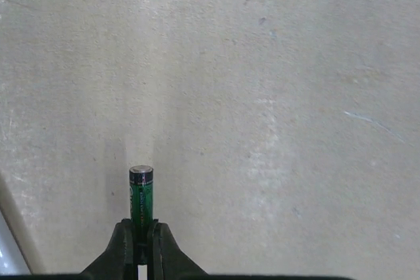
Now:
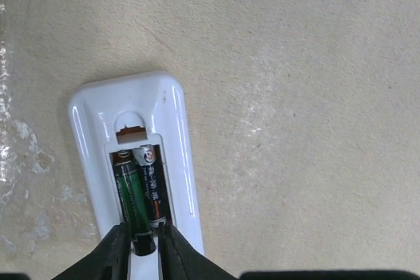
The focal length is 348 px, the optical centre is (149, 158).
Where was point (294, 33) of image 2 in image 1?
[86, 122]
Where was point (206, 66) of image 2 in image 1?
[13, 164]
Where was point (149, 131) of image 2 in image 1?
out of view
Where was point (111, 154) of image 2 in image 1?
out of view
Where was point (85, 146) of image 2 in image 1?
out of view
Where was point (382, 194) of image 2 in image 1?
[238, 256]
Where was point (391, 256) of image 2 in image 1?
out of view
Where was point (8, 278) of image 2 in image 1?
on the gripper
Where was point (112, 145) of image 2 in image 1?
out of view
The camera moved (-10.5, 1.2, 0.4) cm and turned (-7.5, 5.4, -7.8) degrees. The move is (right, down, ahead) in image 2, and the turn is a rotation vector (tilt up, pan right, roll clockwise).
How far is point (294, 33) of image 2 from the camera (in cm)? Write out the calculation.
Match in image 1: (86, 122)
Lens distortion: small
Corrected for the turn = (86, 122) rotated by (7.5, -5.4, 7.8) degrees = (58, 63)
Disparity in x = 58 − 294 = -236 px
Pixels from centre = 58 − 149 = -91 px
Depth = (focal length × move right − pixels from centre × move ahead) / disparity = (348 × (-10.5) − (-91) × 0.4) / (-236) = (-3654 − (-36.4)) / (-236) = -3617.6 / (-236) = 15.3 cm
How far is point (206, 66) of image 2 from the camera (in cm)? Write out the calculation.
Match in image 1: (13, 164)
Lens distortion: small
Corrected for the turn = (13, 164) rotated by (7.5, -5.4, 7.8) degrees = (-24, 96)
Disparity in x = -24 − 206 = -230 px
Pixels from centre = -24 − 149 = -173 px
Depth = (focal length × move right − pixels from centre × move ahead) / disparity = (348 × (-10.5) − (-173) × 0.4) / (-230) = (-3654 − (-69.2)) / (-230) = -3584.8 / (-230) = 15.6 cm
